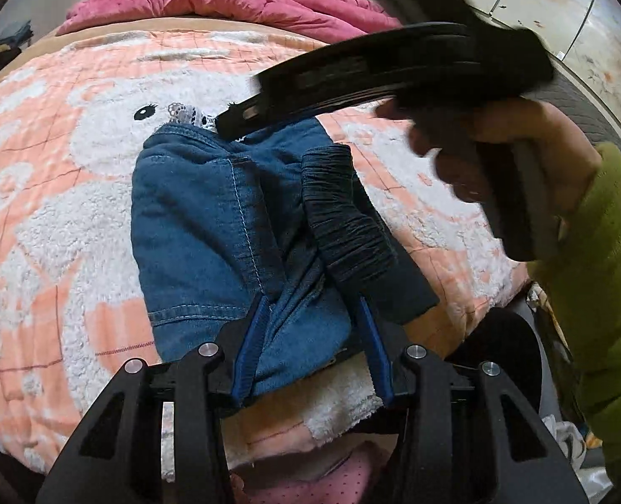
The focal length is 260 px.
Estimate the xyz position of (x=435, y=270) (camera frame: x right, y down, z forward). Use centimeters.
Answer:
(11.8, 1.8, 22.3)

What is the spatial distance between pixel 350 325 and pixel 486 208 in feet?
0.319

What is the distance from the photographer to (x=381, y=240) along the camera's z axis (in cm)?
14.3

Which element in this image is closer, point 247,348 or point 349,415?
point 247,348

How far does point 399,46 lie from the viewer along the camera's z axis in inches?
2.30

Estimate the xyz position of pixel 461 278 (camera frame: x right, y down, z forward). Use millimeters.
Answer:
(155, 29, 233)

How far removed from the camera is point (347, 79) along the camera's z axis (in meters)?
0.070

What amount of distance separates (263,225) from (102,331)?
11.6 cm

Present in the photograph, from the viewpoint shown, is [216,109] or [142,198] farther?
[216,109]

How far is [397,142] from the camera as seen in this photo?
34.4 cm

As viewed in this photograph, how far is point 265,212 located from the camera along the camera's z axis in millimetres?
140

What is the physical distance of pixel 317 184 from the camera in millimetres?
152

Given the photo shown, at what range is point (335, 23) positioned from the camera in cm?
68.4

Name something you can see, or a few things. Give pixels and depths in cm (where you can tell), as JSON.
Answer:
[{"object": "blue denim pants", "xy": [212, 241], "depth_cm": 12.7}, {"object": "crumpled pink duvet", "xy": [237, 3]}, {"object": "black ribbed waistband", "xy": [342, 207], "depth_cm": 14.8}]

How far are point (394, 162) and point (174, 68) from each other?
36.0 centimetres

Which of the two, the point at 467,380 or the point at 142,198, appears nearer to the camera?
the point at 467,380

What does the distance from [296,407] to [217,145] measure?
180mm

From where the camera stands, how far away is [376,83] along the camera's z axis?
0.225 feet
